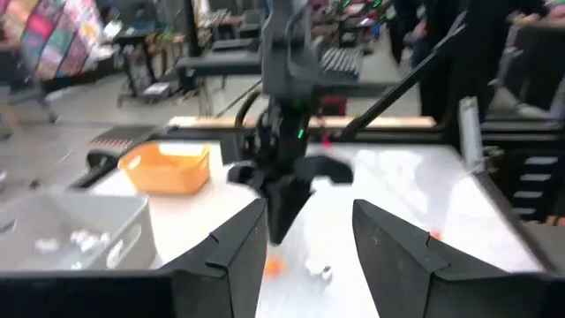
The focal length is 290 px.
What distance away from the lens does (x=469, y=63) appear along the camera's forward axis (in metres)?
0.527

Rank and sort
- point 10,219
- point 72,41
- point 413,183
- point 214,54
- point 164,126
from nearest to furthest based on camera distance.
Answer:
1. point 10,219
2. point 413,183
3. point 164,126
4. point 214,54
5. point 72,41

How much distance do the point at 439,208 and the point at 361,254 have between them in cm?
39.8

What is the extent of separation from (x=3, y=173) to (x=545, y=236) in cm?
355.7

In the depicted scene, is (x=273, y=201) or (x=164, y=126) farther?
(x=164, y=126)

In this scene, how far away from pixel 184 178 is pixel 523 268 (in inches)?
19.14

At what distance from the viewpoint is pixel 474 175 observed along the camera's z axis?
1.657ft

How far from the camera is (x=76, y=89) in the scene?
5141 mm

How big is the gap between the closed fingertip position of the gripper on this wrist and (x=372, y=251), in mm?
30

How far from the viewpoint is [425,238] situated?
0.242 feet

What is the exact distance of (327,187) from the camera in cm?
50.2

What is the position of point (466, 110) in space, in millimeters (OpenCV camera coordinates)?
(353, -99, 551)

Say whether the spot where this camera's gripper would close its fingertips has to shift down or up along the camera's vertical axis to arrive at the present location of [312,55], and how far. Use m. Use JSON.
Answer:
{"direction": "up", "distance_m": 0.128}

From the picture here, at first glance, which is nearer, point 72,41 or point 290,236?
point 290,236

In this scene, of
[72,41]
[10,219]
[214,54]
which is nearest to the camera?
[10,219]

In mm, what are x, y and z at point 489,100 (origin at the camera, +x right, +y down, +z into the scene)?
(407, -122, 564)

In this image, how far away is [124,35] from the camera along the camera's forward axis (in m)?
3.817

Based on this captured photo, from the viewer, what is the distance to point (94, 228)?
0.411m

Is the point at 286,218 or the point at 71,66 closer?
the point at 286,218

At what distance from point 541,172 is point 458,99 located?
0.773ft

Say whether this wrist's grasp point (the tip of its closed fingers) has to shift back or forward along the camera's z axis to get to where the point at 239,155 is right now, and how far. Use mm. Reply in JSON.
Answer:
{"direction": "forward", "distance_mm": 215}

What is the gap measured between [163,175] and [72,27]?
606.5 centimetres

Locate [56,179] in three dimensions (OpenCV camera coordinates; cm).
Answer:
(-191.5, 15.1, 236.5)

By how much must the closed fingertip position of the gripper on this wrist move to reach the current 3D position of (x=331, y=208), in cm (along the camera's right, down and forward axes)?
(6.3, 5.5, 34.2)

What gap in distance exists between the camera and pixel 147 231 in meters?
0.362

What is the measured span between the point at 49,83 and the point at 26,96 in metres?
1.548

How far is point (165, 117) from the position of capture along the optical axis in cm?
354.8
